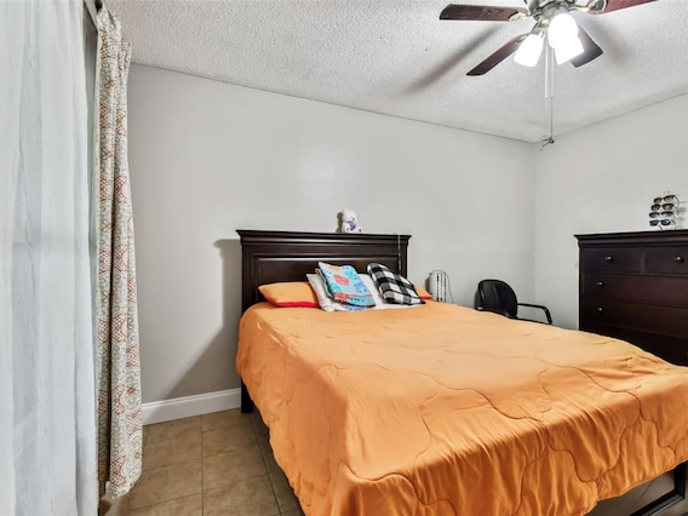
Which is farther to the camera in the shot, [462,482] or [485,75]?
[485,75]

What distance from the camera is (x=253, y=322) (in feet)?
7.08

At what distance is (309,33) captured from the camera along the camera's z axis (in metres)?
2.02

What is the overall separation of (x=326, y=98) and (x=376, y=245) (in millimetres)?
1305

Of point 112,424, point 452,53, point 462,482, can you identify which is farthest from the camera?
point 452,53

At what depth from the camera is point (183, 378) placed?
2.50 m

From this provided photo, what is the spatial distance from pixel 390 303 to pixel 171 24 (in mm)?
2212

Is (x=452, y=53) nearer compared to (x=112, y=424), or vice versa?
(x=112, y=424)

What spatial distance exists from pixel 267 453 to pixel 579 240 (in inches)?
117

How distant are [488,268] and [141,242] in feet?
10.6

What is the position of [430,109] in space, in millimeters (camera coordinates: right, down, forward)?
(790, -1338, 3032)

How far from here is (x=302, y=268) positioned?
9.05 ft

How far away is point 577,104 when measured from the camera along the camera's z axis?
2.85 meters

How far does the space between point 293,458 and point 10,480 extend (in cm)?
70

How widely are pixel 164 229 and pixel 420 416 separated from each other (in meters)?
2.24

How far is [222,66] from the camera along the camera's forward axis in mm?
2408

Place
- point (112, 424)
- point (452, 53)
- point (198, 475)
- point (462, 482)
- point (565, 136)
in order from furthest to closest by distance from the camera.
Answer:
point (565, 136) → point (452, 53) → point (198, 475) → point (112, 424) → point (462, 482)

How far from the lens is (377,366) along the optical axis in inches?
45.5

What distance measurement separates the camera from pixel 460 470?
0.79 meters

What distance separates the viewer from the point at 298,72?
8.05 ft

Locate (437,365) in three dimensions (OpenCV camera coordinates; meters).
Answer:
(0.33, 0.38, 1.18)

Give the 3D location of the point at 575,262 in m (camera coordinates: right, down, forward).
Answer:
(2.42, 0.05, 3.42)

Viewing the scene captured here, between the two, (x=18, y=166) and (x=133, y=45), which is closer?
(x=18, y=166)
